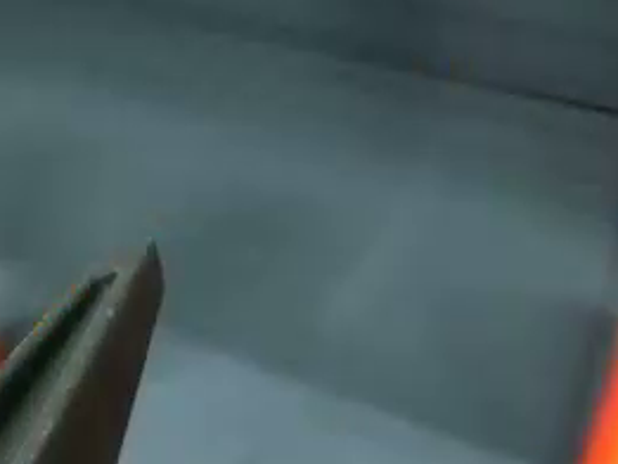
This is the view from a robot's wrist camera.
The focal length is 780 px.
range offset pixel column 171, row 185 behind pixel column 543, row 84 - 7.0 cm.
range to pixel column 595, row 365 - 33.6 cm.
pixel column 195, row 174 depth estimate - 46.8 cm.
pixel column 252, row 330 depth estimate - 37.1 cm.
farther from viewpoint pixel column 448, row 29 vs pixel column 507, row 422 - Pixel column 448, row 29.
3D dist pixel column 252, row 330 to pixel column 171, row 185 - 12.6 cm.
